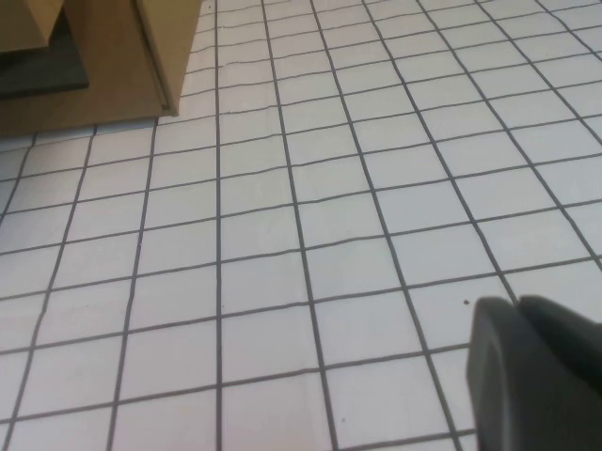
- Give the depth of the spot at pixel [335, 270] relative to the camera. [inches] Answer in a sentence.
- Measured from the camera, the spot at pixel [335, 270] is 11.9 inches away.
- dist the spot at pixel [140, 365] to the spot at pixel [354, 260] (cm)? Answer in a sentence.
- The segment joining the spot at pixel [140, 365] and the spot at pixel [354, 260] has a length of 12.1 centimeters.
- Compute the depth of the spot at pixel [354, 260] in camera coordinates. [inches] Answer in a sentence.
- The z-distance from the camera to the spot at pixel [354, 260] is 12.1 inches.
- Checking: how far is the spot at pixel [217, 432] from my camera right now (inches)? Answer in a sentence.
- Relative to the camera, the spot at pixel [217, 432] sits at a depth of 9.6 inches.
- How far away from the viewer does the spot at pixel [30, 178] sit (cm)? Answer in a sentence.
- The camera sees the spot at pixel [30, 178] at a depth of 40.5 centimeters.
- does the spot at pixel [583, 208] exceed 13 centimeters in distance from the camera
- Yes.
